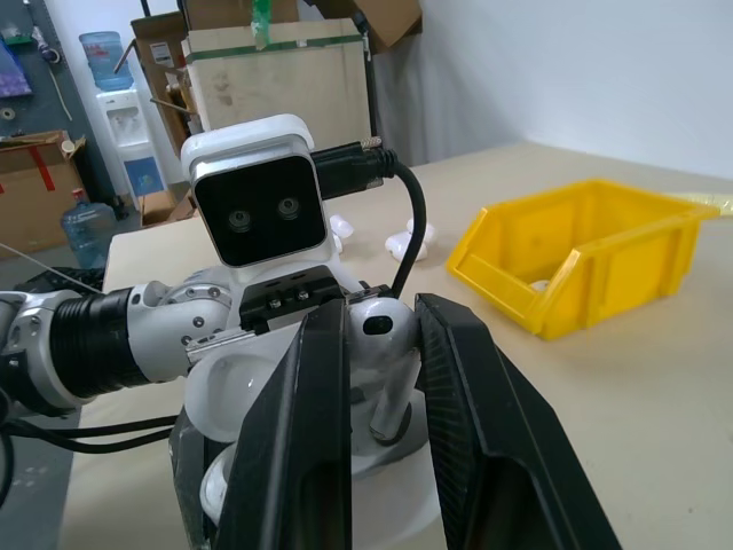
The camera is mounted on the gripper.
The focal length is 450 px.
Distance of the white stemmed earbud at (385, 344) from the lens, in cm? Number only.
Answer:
9.4
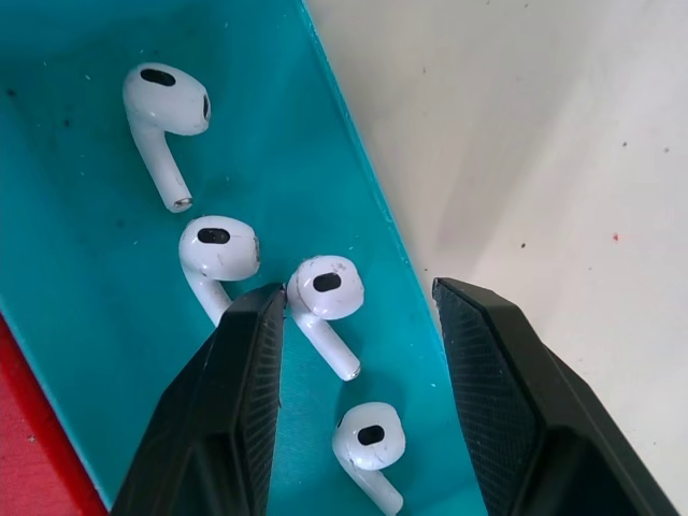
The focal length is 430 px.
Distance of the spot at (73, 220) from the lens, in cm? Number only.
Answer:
10.5
